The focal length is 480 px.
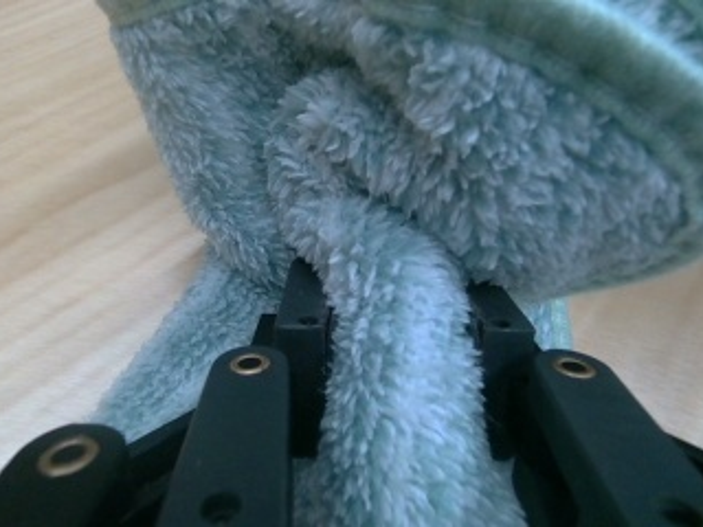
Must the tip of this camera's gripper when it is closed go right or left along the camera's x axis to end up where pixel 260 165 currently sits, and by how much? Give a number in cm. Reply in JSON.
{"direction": "left", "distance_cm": 2.4}

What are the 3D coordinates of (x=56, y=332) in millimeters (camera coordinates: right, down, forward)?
(-69, 16, 109)

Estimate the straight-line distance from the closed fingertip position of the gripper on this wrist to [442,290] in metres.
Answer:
0.034

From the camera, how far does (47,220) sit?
0.126 meters

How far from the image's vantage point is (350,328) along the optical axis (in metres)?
0.078

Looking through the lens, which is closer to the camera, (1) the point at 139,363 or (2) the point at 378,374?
(2) the point at 378,374

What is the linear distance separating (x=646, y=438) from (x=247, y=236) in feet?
0.245

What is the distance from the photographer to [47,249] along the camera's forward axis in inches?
4.75

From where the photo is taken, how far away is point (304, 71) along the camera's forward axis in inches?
3.54

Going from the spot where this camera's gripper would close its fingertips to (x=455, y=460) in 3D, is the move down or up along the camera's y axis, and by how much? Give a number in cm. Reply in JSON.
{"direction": "down", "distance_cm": 2.0}

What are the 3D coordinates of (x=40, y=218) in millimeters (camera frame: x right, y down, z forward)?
(-84, -12, 126)

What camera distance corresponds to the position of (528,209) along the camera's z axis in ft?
0.255

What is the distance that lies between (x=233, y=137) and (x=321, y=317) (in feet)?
0.136

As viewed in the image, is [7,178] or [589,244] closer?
[589,244]

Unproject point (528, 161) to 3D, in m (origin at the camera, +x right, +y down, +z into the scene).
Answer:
(0.026, -0.015, 0.072)

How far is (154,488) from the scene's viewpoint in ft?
0.203

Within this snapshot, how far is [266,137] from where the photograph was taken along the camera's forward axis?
9.4cm

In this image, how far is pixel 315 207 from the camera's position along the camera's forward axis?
0.299 ft

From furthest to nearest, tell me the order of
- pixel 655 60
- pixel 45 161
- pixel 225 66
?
pixel 45 161
pixel 225 66
pixel 655 60

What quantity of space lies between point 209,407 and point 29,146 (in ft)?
0.405

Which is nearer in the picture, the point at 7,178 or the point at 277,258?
the point at 277,258

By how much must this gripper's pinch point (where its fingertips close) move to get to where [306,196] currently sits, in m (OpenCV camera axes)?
(-0.015, -0.021, -0.022)

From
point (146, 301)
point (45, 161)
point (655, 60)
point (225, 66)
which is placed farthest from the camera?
point (45, 161)

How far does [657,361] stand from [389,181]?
0.309 ft

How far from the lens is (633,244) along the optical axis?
0.251ft

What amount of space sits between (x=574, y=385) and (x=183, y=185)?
0.080m
